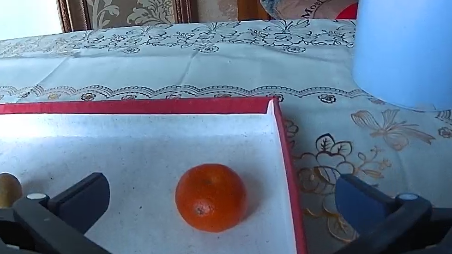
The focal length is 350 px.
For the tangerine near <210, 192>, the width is 1.7 inches.
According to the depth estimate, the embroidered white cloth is 10.7 inches from the camera.
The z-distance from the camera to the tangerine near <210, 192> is 7.6 inches.
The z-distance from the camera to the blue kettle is 11.3 inches.
